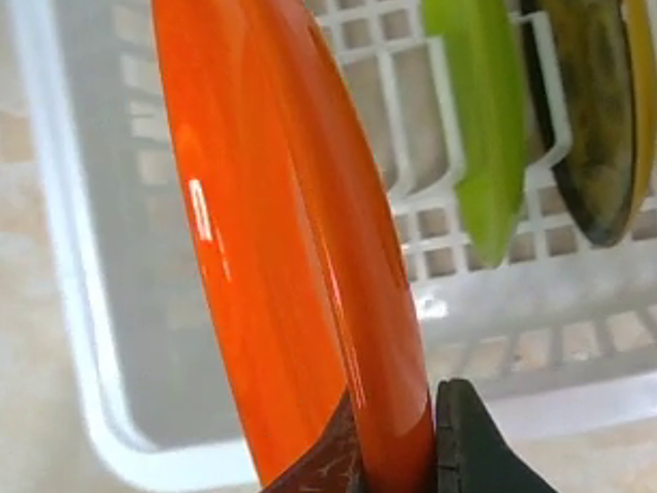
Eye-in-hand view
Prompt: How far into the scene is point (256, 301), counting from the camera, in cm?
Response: 20.9 cm

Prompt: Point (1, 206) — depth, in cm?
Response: 49.1 cm

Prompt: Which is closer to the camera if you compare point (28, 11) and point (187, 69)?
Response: point (187, 69)

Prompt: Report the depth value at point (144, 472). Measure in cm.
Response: 30.6 cm

